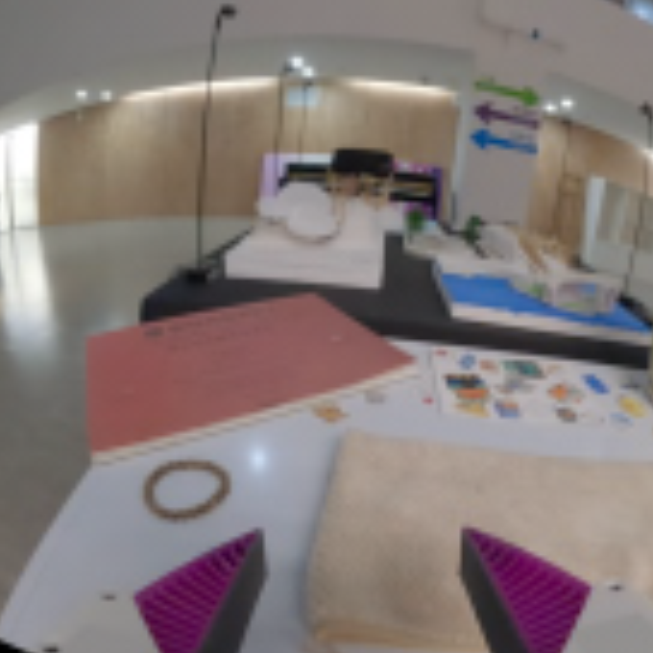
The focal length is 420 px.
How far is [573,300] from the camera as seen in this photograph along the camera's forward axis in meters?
0.73

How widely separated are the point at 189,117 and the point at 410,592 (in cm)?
599.1

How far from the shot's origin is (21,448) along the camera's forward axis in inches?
55.30

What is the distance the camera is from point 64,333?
241.0 cm

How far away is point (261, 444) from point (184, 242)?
4562 mm

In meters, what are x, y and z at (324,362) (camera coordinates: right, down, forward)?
(-0.003, 0.041, 0.490)

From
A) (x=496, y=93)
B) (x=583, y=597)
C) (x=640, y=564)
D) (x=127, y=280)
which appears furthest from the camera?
(x=127, y=280)

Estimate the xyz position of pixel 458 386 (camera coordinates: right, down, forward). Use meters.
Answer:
(0.154, 0.068, 0.471)

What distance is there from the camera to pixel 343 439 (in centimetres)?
34.8

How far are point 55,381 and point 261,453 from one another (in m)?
2.10

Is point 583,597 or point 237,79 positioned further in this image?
point 237,79

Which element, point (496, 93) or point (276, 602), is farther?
point (496, 93)

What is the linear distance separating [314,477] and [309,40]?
4.00 meters

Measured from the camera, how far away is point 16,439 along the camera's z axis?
4.770 ft

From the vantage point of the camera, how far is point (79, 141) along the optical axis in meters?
5.17

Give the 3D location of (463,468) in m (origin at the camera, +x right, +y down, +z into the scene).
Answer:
(0.112, 0.115, 0.319)

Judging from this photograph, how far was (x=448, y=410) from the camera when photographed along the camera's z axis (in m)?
0.43

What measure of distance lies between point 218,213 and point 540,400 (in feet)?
18.40

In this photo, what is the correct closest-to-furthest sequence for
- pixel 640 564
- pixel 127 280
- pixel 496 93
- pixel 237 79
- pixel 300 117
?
pixel 640 564 < pixel 496 93 < pixel 127 280 < pixel 237 79 < pixel 300 117

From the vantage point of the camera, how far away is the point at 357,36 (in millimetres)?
2952

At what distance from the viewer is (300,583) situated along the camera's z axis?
23.7 cm

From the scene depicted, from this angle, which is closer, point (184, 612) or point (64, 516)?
point (184, 612)

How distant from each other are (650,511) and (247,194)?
18.591 feet
